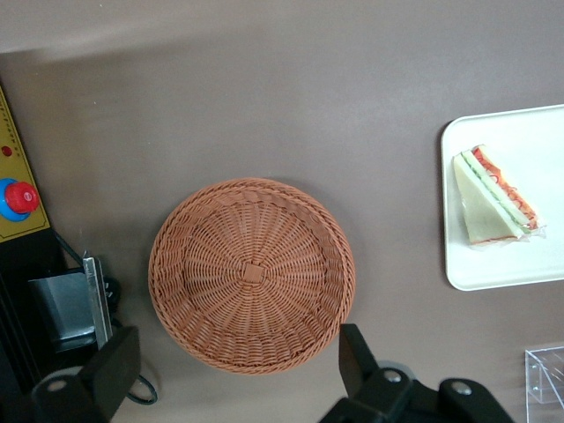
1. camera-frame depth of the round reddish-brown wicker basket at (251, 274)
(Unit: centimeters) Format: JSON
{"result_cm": 52.7}
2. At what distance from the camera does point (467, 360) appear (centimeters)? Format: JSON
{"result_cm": 56.5}
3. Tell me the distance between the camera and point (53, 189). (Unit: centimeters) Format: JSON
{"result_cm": 51.5}
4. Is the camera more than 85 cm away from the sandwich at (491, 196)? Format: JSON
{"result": false}
